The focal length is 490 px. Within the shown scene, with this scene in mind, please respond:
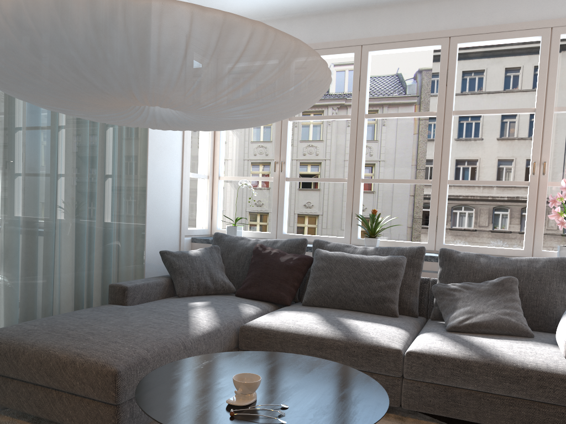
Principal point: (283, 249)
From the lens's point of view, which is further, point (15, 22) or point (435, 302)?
point (435, 302)

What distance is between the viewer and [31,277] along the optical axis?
290cm

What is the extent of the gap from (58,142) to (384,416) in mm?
2508

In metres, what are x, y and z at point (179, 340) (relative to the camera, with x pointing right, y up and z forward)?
(-0.51, -0.46, 2.41)

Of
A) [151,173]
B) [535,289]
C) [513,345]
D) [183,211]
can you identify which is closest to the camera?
[513,345]

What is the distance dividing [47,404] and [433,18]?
12.1 feet

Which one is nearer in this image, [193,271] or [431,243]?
[193,271]

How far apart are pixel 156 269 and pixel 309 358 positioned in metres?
2.27

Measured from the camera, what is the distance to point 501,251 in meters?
3.67

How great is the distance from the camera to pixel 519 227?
171 ft

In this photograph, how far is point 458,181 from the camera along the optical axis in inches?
149

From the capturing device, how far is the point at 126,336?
7.75 ft

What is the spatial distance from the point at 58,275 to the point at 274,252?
1.47 m

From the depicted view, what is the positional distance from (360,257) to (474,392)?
1.25 metres

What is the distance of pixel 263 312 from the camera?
3.25 metres

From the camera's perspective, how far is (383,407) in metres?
1.55

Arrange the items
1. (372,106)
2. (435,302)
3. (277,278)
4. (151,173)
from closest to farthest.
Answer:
(435,302), (277,278), (151,173), (372,106)

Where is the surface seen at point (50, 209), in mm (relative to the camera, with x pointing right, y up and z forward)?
(-1424, 240, 2994)

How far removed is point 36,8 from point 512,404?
7.96 feet

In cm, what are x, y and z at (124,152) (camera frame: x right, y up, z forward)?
(-115, 70, 354)

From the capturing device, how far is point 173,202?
4123 mm

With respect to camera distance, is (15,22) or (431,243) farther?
(431,243)

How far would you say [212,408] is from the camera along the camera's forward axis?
1.47 metres
